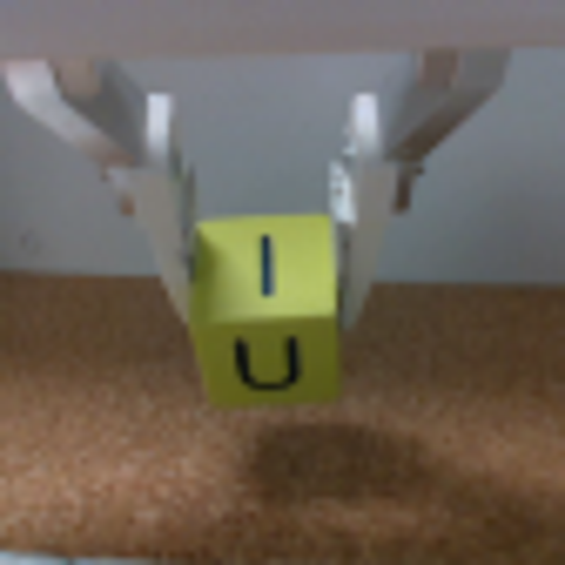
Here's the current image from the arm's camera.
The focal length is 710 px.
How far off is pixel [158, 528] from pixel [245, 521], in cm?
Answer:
They're about 2.0 cm apart.
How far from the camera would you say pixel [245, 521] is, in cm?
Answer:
It's about 16.8 cm away.
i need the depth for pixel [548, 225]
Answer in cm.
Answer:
34.8 cm or so.
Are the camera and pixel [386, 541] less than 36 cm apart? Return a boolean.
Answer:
True
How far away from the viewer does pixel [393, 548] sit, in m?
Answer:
Somewhere near 0.158 m.
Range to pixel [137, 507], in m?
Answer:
The depth is 0.174 m.
